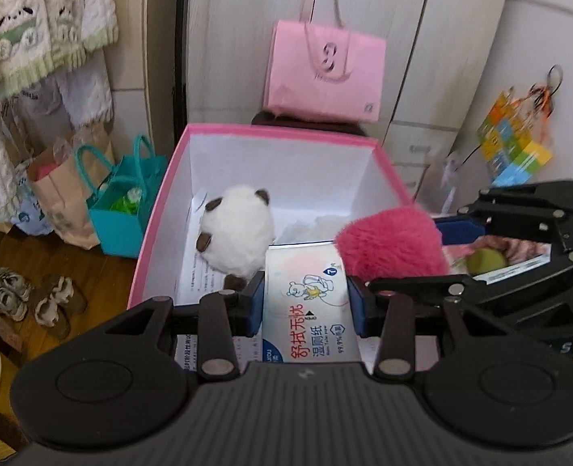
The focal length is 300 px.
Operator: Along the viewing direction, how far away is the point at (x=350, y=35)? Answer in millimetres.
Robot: 668
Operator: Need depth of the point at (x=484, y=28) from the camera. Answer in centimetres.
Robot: 69.2
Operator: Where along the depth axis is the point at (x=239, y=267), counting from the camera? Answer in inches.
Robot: 10.1
